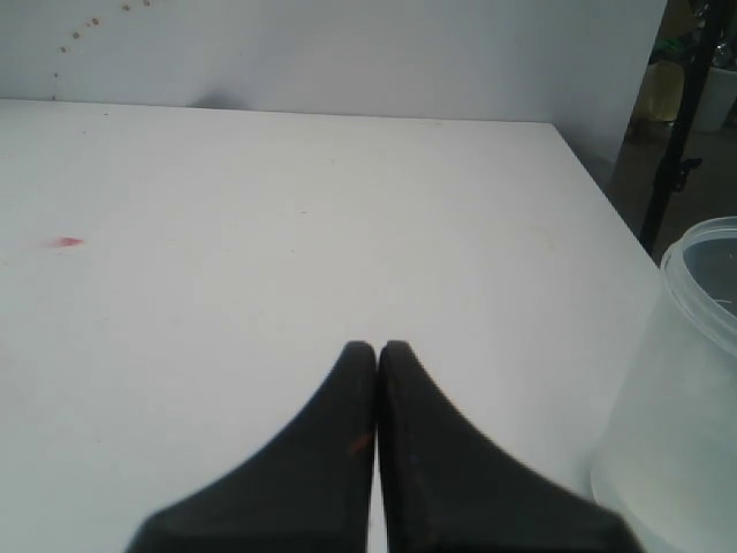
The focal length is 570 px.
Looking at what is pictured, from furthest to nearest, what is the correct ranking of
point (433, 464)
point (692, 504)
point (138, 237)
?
point (138, 237)
point (692, 504)
point (433, 464)

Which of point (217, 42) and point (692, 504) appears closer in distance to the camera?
point (692, 504)

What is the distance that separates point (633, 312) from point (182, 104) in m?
0.558

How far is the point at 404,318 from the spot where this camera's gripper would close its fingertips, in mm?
290

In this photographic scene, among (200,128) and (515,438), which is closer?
(515,438)

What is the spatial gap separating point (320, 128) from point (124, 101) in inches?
9.59

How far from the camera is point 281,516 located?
0.182ft

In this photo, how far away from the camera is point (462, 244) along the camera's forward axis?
491 mm

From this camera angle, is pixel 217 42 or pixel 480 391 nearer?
pixel 480 391

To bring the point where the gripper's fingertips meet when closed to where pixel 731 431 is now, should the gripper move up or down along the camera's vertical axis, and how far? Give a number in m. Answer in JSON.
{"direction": "down", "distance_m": 0.031}

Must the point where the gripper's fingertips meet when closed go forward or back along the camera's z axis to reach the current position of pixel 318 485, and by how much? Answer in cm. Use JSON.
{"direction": "back", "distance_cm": 5.6}

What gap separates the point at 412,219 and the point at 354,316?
0.483ft

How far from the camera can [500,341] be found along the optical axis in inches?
15.56

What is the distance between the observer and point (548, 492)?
0.206 ft

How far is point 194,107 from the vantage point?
70.7 cm

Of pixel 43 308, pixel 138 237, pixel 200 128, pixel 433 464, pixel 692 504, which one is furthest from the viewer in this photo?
pixel 200 128

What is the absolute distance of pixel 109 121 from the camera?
65.4 centimetres

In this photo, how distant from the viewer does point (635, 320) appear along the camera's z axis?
1.388 feet

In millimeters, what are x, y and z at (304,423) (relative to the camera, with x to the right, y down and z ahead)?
(-9, 24, 82)

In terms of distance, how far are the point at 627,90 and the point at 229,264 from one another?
534 mm

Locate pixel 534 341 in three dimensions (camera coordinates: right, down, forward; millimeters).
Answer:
(117, 61, 397)

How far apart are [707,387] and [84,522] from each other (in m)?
0.281

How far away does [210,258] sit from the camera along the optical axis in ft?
1.484

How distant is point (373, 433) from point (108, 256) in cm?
40.2

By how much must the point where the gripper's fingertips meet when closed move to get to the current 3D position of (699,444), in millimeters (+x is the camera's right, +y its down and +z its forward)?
(127, 39, 101)

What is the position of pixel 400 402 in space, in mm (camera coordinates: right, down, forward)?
(5, 23, 89)

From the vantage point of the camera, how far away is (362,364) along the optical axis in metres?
0.103
